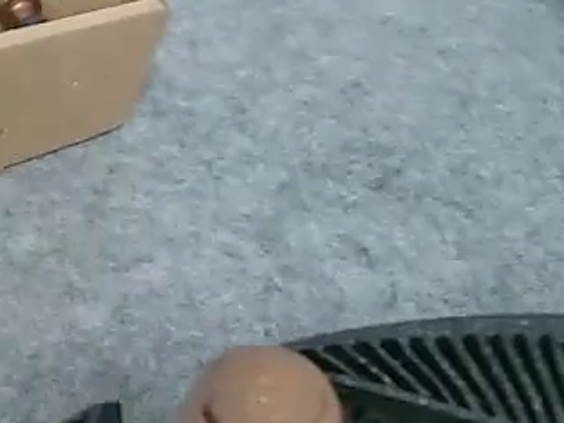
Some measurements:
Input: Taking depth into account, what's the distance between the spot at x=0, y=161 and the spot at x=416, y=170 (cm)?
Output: 21.5
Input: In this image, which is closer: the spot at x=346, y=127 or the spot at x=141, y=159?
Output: spot at x=141, y=159
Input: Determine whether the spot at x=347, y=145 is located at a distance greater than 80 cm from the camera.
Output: no
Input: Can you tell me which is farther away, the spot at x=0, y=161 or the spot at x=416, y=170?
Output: spot at x=416, y=170
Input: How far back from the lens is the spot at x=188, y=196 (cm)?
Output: 36.1
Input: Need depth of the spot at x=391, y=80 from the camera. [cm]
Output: 48.1
